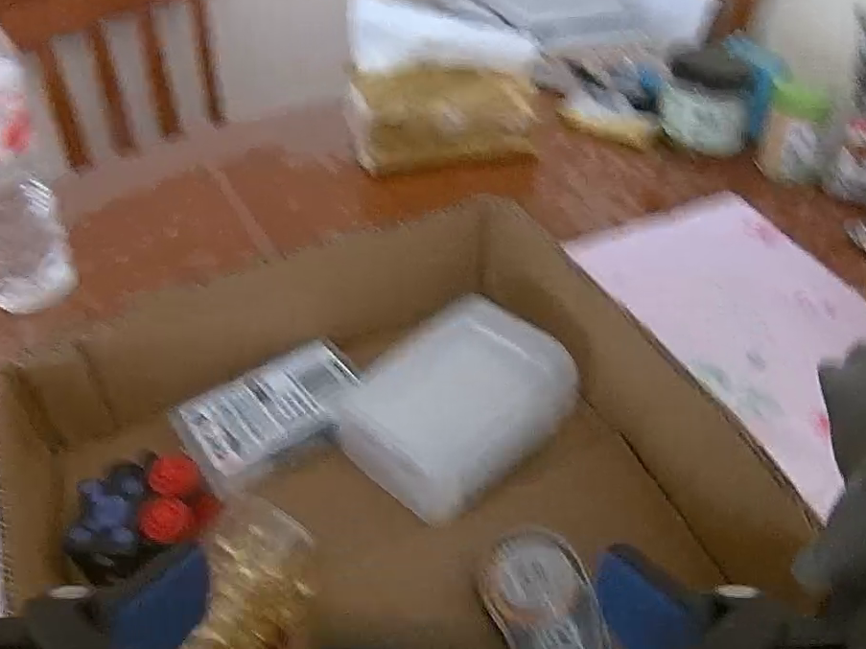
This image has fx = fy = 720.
Jaw opening for the white plastic container at pixel (x=479, y=386), in inches? Leave out the unit.
Answer:
3.6
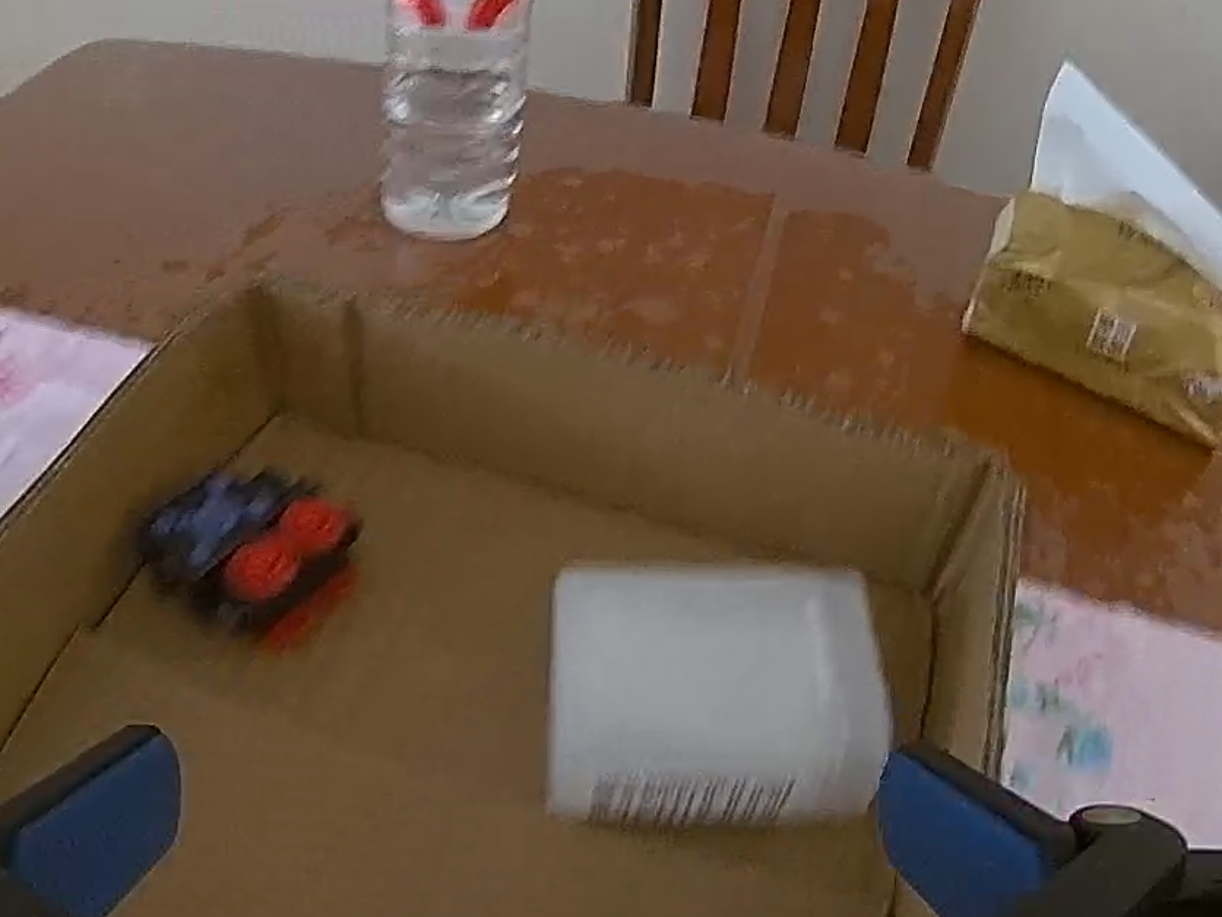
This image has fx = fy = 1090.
Jaw opening for the white container at pixel (x=703, y=692), in inches? Leave out the unit.
Answer:
3.3
